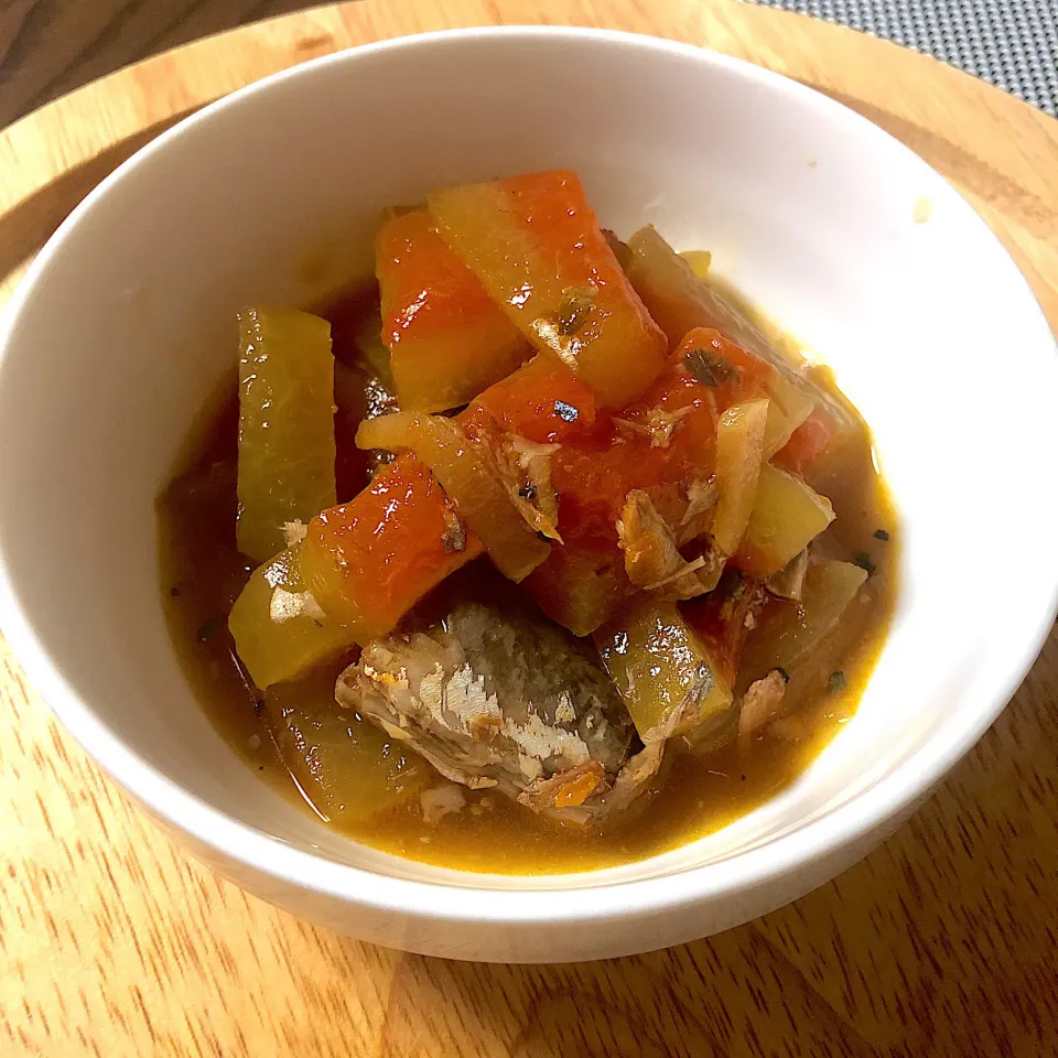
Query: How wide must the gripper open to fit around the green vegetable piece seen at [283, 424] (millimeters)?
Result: 12
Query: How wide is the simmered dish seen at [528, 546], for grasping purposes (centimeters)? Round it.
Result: 9
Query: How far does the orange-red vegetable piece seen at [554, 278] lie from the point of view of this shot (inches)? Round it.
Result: 7
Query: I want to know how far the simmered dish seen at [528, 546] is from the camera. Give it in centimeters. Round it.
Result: 18
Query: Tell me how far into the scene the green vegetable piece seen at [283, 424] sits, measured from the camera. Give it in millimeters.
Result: 193
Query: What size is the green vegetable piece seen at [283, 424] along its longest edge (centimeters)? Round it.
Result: 3
